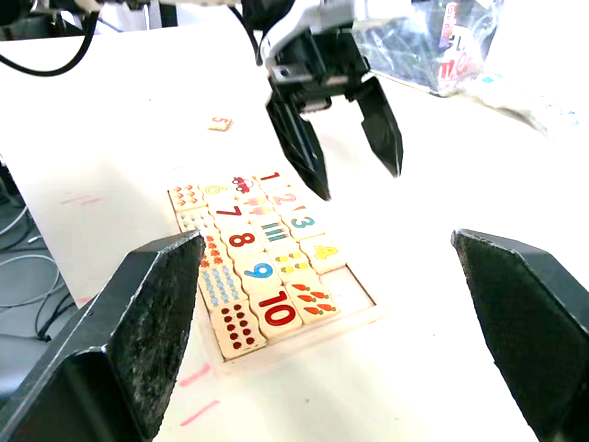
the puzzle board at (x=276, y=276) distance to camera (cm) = 26.8
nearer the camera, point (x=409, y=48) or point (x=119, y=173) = point (x=119, y=173)
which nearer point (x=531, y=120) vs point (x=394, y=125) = point (x=394, y=125)
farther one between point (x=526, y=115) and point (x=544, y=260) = point (x=526, y=115)
